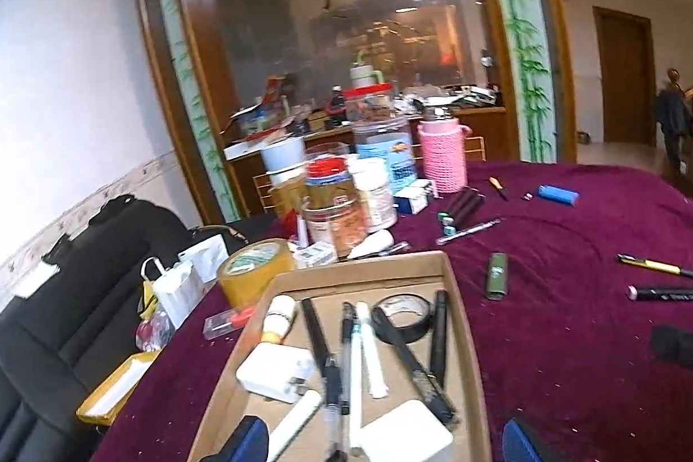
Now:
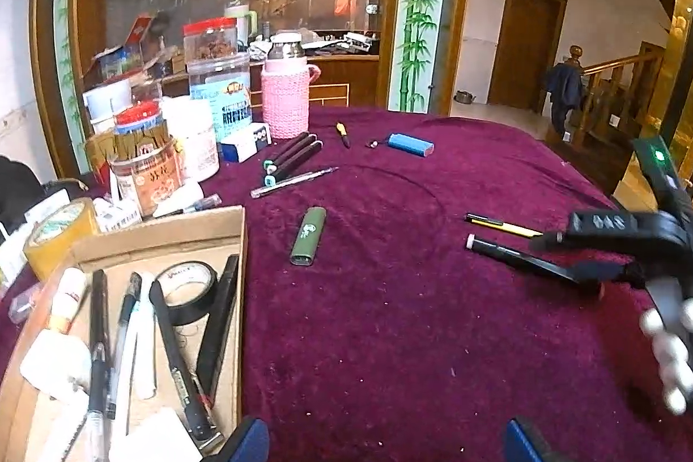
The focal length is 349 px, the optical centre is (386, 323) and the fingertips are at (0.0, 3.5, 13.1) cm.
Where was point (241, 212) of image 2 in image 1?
[443, 256]
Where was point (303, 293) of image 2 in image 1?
[501, 321]
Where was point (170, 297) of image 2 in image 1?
[390, 321]
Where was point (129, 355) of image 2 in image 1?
[357, 365]
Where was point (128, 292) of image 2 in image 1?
[345, 317]
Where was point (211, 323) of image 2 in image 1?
[435, 341]
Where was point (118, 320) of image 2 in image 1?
[339, 338]
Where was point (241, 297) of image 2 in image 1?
[463, 322]
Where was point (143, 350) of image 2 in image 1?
[369, 361]
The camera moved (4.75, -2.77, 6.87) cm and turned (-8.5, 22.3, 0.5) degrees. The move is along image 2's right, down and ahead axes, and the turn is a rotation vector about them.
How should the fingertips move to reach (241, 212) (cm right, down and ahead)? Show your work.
Same point in image 1: (443, 256)
Lens distortion: too large to triangulate
Depth ≈ 28.2 cm
Right of the camera ≈ -13.0 cm
Down from the camera ≈ -9.9 cm
From the fingertips = (right, down, depth) − fingertips = (-13.0, -9.9, 28.2) − (0.0, 3.5, 13.1) = (-13.0, -13.4, 15.1) cm
Between the fingers? no
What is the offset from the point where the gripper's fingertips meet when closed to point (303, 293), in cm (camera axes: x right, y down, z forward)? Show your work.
Same point in image 1: (501, 321)
Lens distortion: too large to triangulate
Depth ≈ 26.9 cm
Right of the camera = (x − centre x) × depth / focal length = (303 − 386) × 26.9 / 349 = -6.4 cm
Down from the camera = (y − centre y) × depth / focal length = (293 − 323) × 26.9 / 349 = -2.3 cm
From the fingertips = (right, down, depth) − fingertips = (-6.4, -2.3, 26.9) − (0.0, 3.5, 13.1) = (-6.4, -5.8, 13.8) cm
Between the fingers? no
